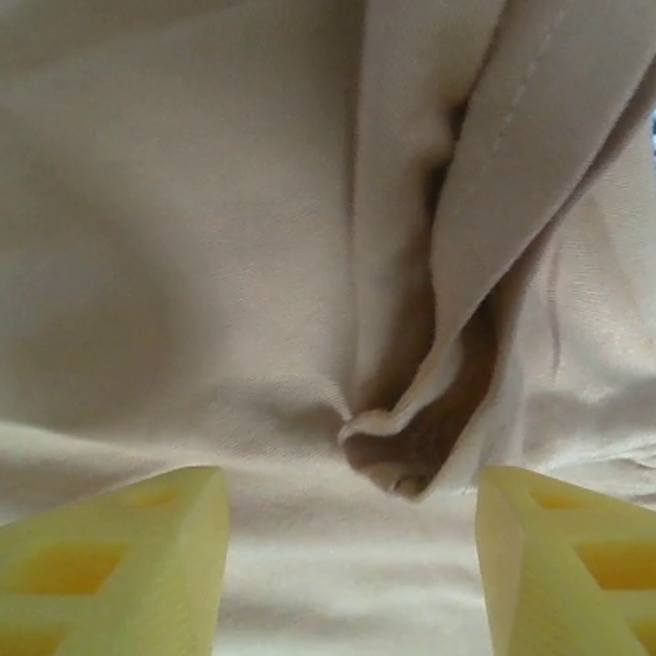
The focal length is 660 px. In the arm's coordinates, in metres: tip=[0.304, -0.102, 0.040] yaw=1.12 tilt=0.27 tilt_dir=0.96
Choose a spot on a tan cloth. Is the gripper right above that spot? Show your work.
Tan cloth: at (239, 161)
Where the gripper would land: (313, 393)
Offset right in the picture ~ -0.009 m
Offset up in the picture ~ 0.043 m
Picture right, in the arm's axes = (cos(yaw), sin(yaw)) = (cos(1.12), sin(1.12)) = (0.436, 0.900)
Picture up, in the arm's axes = (-sin(yaw), cos(yaw)) = (-0.900, 0.436)
Move = offset right * picture right + offset up * picture up = -0.009 * (0.436, 0.900) + 0.043 * (-0.900, 0.436) = (-0.043, 0.011) m
New position = tip + move = (0.304, -0.102) + (-0.043, 0.011) = (0.261, -0.091) m
Distance to move = sqrt((-0.043)**2 + 0.011**2) = 0.044 m
Lined up (within 0.02 m)? 0.044 >= 0.02, so no
